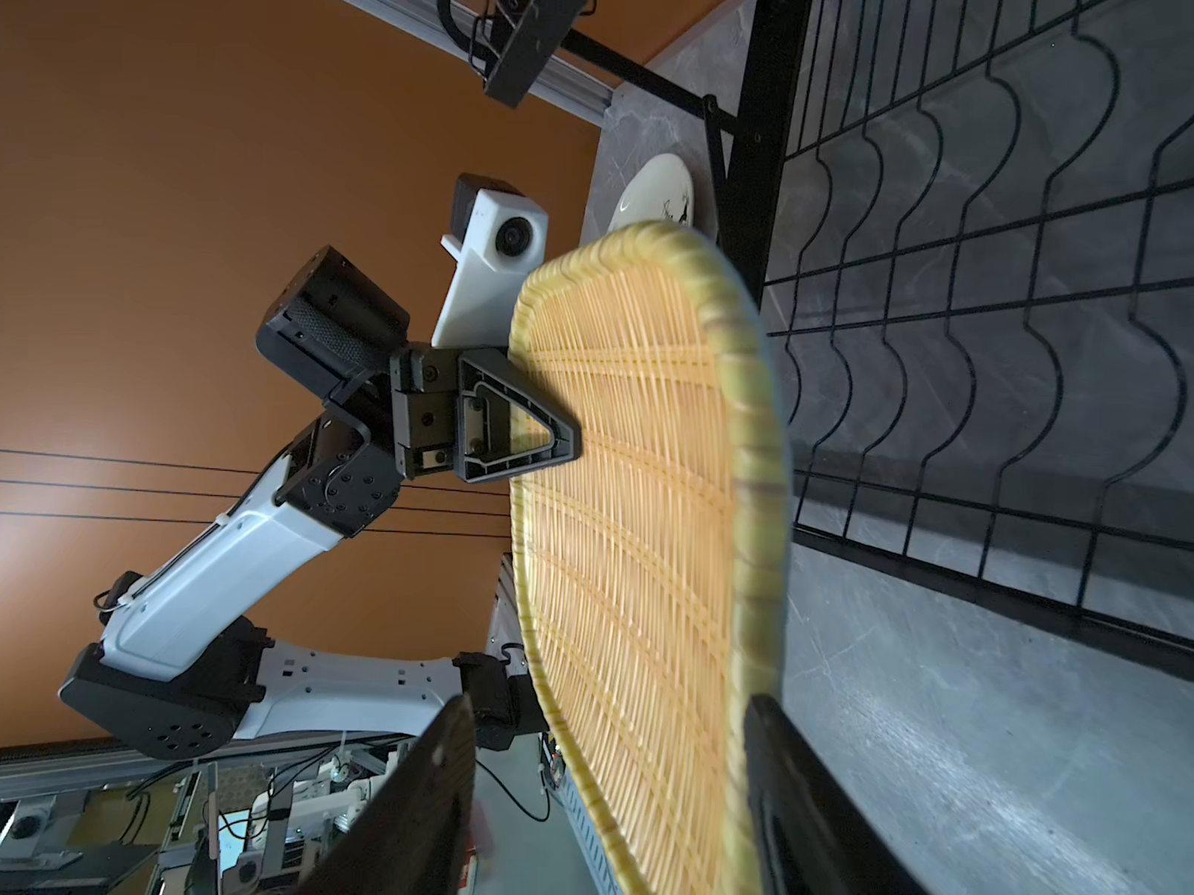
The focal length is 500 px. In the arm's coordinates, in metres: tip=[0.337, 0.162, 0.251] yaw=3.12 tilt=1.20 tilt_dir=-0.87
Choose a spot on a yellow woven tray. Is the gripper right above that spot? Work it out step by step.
Yellow woven tray: pixel (648, 529)
Spot straight below the gripper: (1111, 666)
Error right in the image ≈ -0.059 m
Error up in the image ≈ 0.046 m
Image right, in the arm's axes = (cos(yaw), sin(yaw)) = (cos(3.12), sin(3.12)) = (-1.000, 0.022)
Image up, in the arm's axes = (-sin(yaw), cos(yaw)) = (-0.022, -1.000)
Move = error right · image right + error up · image up = -0.059 · (-1.000, 0.022) + 0.046 · (-0.022, -1.000) = (0.058, -0.047) m
Goal = tip + move = (0.337, 0.162) + (0.058, -0.047) = (0.395, 0.115) m
Length of the move = √(0.058² + (-0.047)²) = 0.075 m
Lined up (within 0.02 m)? 0.075 ≥ 0.02, so no
